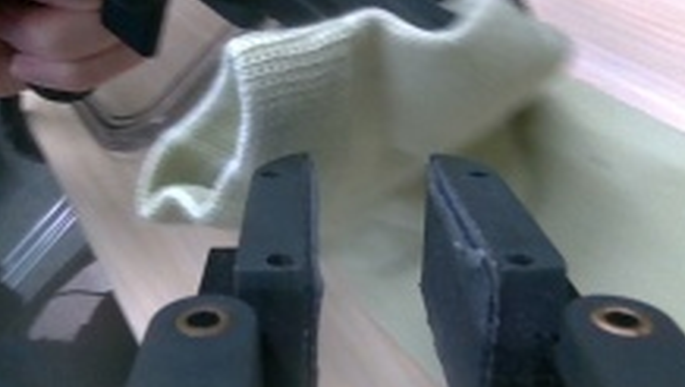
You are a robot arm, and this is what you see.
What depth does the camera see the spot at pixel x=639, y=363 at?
About 2.5 in from the camera.
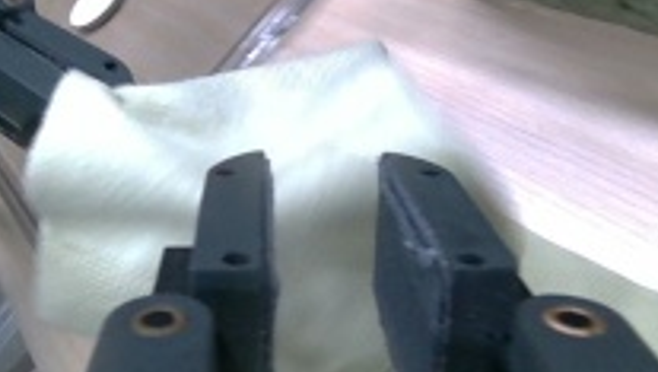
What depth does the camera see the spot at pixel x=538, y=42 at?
About 8.1 in from the camera.
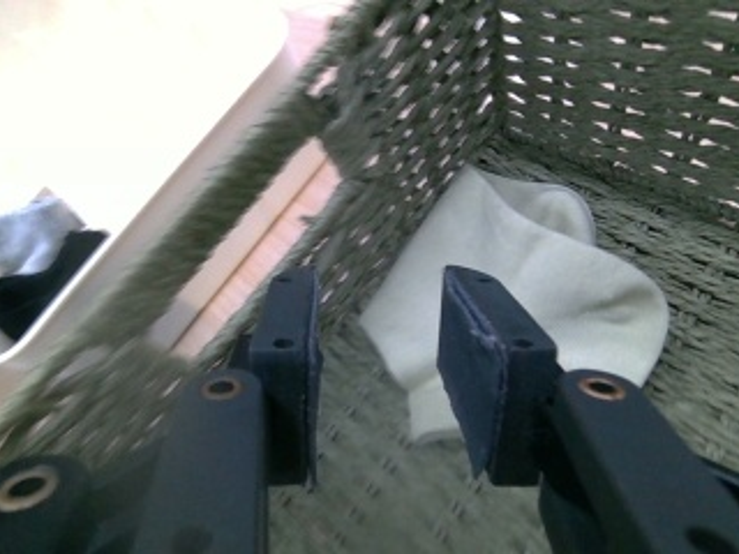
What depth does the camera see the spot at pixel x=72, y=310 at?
About 7.6 in from the camera.
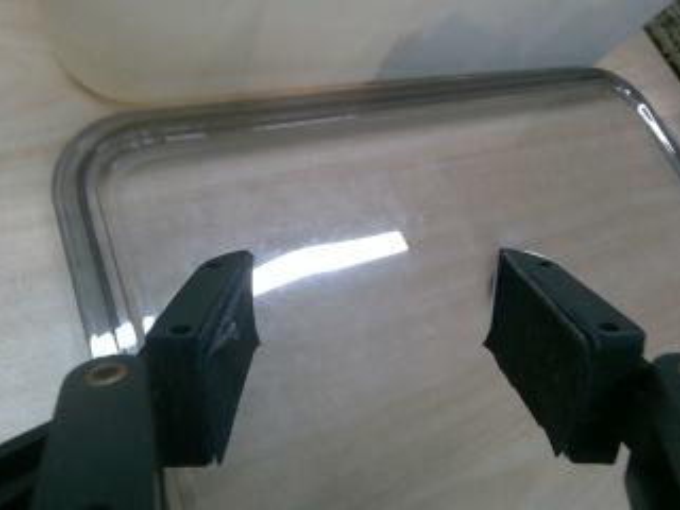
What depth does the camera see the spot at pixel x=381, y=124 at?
About 7.6 in from the camera.
